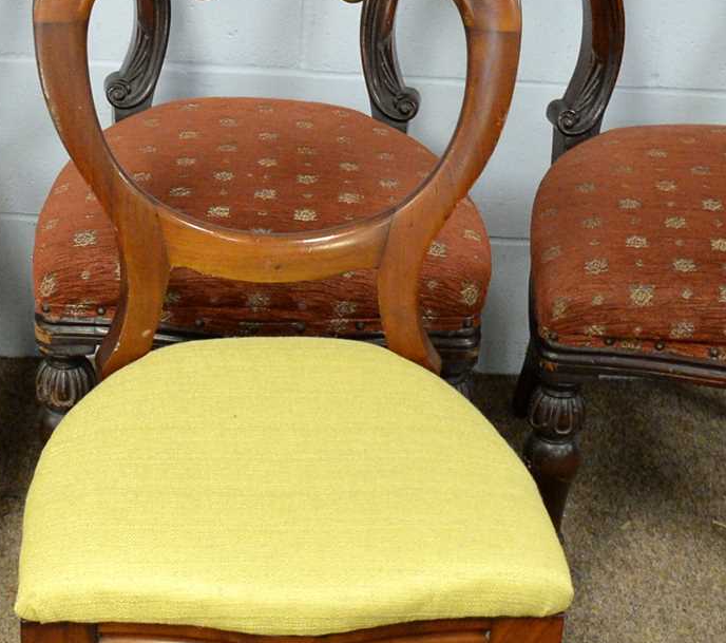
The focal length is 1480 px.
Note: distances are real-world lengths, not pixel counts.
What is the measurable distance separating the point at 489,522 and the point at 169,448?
277 millimetres

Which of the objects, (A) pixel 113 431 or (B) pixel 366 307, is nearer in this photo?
(A) pixel 113 431

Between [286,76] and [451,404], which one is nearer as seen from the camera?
[451,404]

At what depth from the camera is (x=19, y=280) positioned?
2249 millimetres

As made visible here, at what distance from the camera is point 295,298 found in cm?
155

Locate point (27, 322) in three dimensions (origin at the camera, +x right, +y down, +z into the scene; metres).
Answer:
(-0.52, 0.00, 2.27)

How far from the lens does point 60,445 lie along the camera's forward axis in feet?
4.23

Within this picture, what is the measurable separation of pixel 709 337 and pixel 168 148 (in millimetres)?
634

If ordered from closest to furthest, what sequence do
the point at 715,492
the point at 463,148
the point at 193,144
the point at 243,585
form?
1. the point at 243,585
2. the point at 463,148
3. the point at 193,144
4. the point at 715,492

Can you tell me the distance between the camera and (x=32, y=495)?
4.11ft

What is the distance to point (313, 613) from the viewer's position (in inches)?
44.7

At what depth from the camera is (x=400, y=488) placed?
4.04 feet

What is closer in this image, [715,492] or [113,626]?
[113,626]

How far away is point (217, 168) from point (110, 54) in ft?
1.80

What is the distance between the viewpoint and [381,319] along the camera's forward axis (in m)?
1.51

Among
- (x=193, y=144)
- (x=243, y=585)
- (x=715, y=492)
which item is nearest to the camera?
(x=243, y=585)

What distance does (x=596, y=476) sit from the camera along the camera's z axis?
6.92ft

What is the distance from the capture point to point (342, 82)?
2116 mm

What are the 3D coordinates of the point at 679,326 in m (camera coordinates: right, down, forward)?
(0.33, 0.01, 1.58)

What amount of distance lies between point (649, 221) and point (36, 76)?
3.20 ft

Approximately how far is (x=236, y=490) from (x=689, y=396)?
127 cm

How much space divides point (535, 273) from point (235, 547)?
0.63m

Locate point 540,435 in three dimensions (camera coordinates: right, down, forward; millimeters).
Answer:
(195, 126, 1647)
